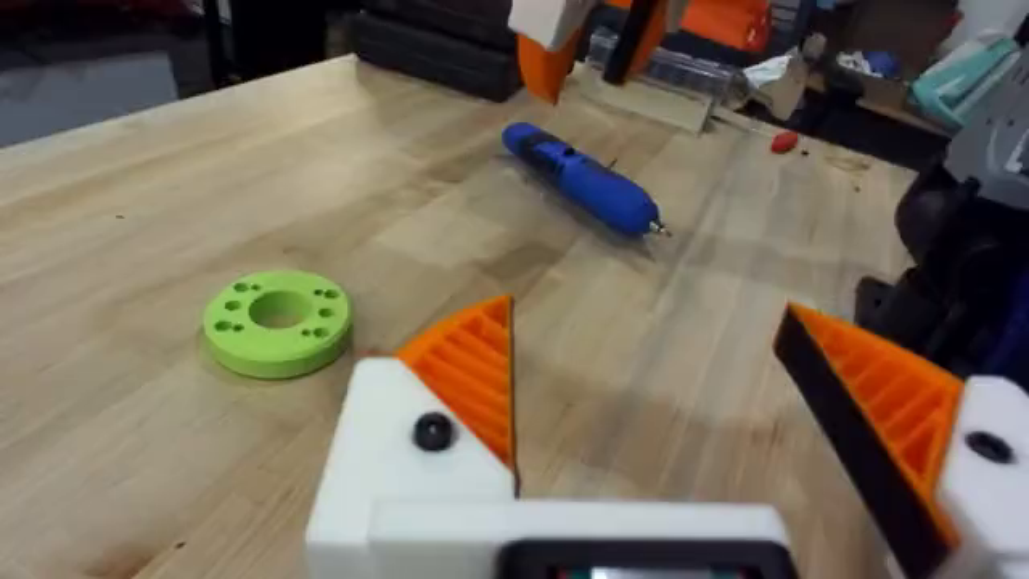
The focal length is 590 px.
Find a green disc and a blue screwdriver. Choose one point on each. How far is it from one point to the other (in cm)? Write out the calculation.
Green disc: pixel (277, 316), depth ≈ 39.1 cm
Blue screwdriver: pixel (605, 193), depth ≈ 54.5 cm
Gap across the image ≈ 26.7 cm
Depth gap = 54.5 - 39.1 = 15.4 cm
Total distance = √(gap across the image² + depth gap²) = √(26.7² + 15.4²) = 30.8 cm
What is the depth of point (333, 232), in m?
0.485
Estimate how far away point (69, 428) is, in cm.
30.7
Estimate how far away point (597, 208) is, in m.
0.552
